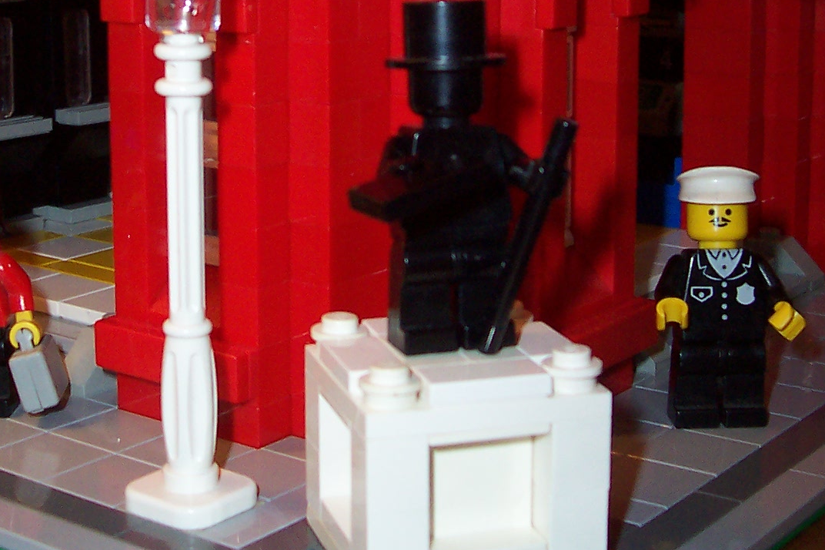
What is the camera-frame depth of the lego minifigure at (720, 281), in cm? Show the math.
Opposite edges: (713, 167), (743, 425)
Real span across the line of sight ≈ 4.3 cm
Span in pixels = sqrt((743 - 713)^2 + (425 - 167)^2) = 260 px
Focal length ≈ 1670 px
Distance = focal length * real span / span in pixels = 1670 * 4.3 / 260 = 27.6 cm
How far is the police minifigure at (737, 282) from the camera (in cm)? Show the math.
Opposite edges: (719, 167), (739, 426)
Real span across the line of sight ≈ 4.3 cm
Span in pixels = sqrt((739 - 719)^2 + (426 - 167)^2) = 260 px
Distance = focal length * real span / span in pixels = 1670 * 4.3 / 260 = 27.6 cm
